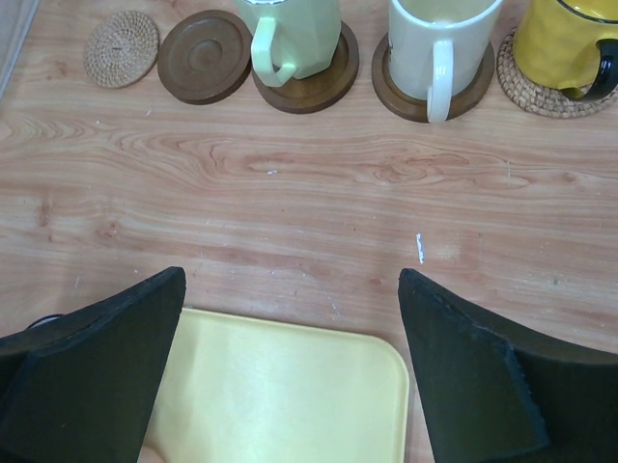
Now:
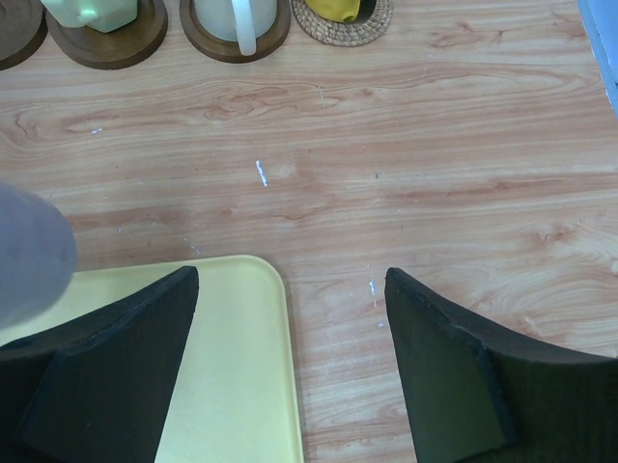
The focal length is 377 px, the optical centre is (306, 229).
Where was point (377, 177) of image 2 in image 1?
[555, 283]
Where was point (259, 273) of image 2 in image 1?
[393, 355]
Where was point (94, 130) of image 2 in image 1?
[269, 171]
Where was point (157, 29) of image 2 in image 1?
[347, 79]
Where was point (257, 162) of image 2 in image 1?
[418, 235]
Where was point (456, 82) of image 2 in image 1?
out of view
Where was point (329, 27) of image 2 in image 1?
[538, 93]
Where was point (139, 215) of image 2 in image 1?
[292, 263]
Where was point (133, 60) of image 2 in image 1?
[318, 107]
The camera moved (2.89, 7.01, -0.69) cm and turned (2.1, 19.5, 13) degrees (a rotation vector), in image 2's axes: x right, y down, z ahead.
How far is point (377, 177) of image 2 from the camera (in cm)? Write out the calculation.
Same point in image 1: (555, 283)
Lens distortion: small
Corrected for the turn = (555, 283) rotated by (-2.1, -19.5, -13) degrees = (407, 252)
Parallax in y = 252 - 177 = 75 px
Pixels from centre = 252 - 229 = 23 px
Depth = (focal length · move down - pixels from centre · move ahead) / parallax = (377 · 7.01 - 23 · (-0.69)) / 75 = (2642.77 - (-15.87)) / 75 = 2658.64 / 75 = 35.4 cm
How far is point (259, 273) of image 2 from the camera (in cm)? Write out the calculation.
Same point in image 1: (393, 355)
Lens distortion: small
Corrected for the turn = (393, 355) rotated by (-2.1, -19.5, -13) degrees = (291, 358)
Parallax in y = 358 - 273 = 85 px
Pixels from centre = 358 - 229 = 129 px
Depth = (focal length · move down - pixels from centre · move ahead) / parallax = (377 · 7.01 - 129 · (-0.69)) / 85 = (2642.77 - (-89.01)) / 85 = 2731.78 / 85 = 32.1 cm
